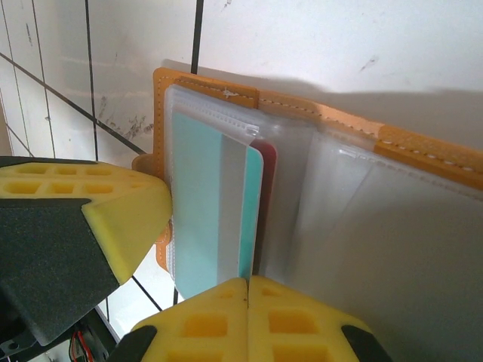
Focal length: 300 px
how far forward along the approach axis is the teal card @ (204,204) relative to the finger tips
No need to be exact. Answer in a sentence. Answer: Projected onto the approach axis, the distance from the fingertips to the teal card @ (204,204) comes to 1 inch.
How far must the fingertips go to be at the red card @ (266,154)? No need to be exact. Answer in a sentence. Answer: The red card @ (266,154) is located 2 inches from the end effector's fingertips.
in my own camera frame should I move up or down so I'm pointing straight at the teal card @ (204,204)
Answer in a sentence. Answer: The gripper, to aim squarely at the teal card @ (204,204), must move in the image up.
